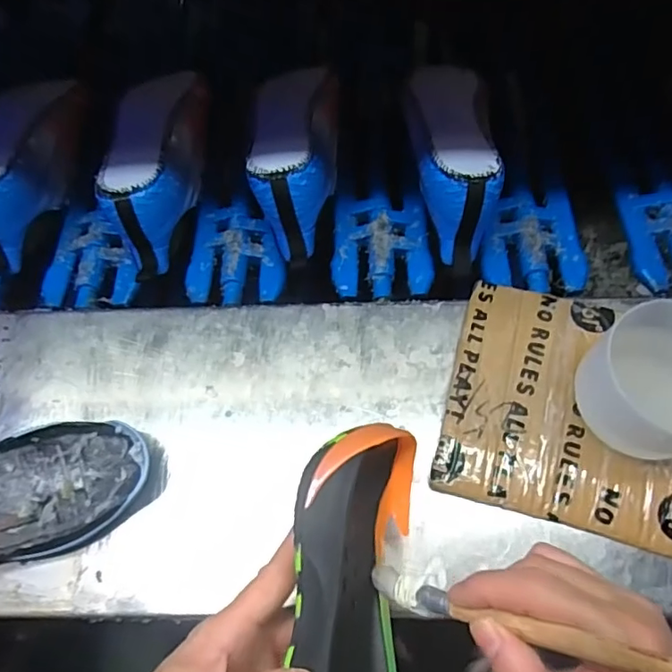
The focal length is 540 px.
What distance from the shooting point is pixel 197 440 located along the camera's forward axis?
1.376 ft

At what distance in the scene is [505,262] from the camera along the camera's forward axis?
1.695 feet

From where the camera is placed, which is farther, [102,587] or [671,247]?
[671,247]

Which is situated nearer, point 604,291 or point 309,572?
point 309,572

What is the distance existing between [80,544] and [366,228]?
36.1 centimetres

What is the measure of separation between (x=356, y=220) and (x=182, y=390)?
9.44 inches

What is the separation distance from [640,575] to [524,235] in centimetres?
29.9

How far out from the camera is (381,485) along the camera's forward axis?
0.339 m

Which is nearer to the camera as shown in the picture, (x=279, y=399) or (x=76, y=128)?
(x=279, y=399)

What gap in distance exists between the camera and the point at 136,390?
442 mm

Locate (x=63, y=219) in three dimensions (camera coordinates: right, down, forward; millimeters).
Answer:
(-286, -122, 568)

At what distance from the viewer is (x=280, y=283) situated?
520 mm

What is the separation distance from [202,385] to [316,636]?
229 millimetres

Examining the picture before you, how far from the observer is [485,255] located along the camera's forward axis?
1.707 feet

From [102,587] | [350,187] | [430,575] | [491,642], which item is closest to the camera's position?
[491,642]

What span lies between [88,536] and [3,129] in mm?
406

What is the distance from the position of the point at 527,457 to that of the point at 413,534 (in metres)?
0.098

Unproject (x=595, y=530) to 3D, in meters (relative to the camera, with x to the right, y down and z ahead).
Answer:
(0.178, 0.133, 0.371)

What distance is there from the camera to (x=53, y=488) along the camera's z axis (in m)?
0.401

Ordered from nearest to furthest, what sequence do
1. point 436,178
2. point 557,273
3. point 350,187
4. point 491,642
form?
1. point 491,642
2. point 436,178
3. point 557,273
4. point 350,187

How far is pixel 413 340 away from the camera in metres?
0.444

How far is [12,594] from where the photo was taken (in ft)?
1.259

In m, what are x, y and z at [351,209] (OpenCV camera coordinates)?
(0.016, -0.128, 0.551)
